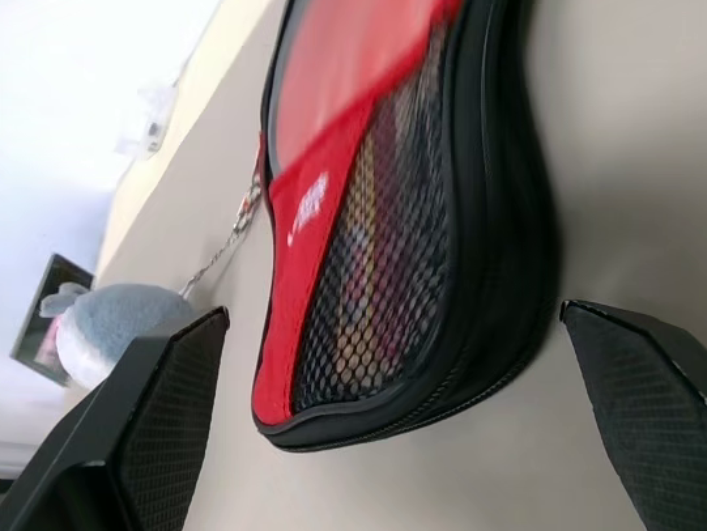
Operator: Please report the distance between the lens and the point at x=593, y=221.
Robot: 115 mm
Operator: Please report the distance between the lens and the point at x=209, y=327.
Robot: 96 mm
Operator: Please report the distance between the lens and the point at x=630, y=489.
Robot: 83 mm
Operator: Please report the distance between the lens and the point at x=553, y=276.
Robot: 115 mm
